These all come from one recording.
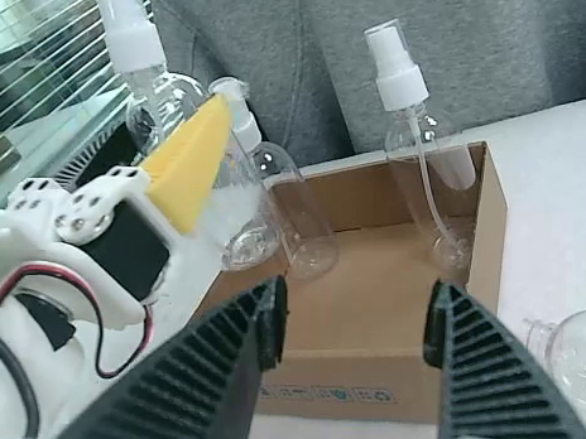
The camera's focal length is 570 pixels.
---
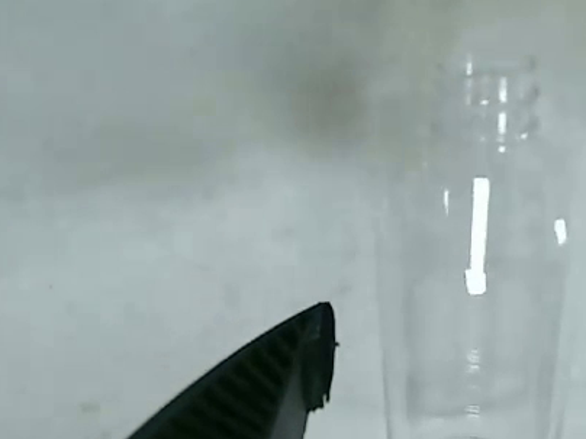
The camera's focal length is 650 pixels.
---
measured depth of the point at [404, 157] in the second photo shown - 6.0 in
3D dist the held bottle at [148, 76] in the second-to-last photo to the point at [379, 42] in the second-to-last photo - 4.6 in
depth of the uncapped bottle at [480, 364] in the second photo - 7.2 in
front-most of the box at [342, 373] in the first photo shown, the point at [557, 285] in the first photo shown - The box at [342, 373] in the first photo shown
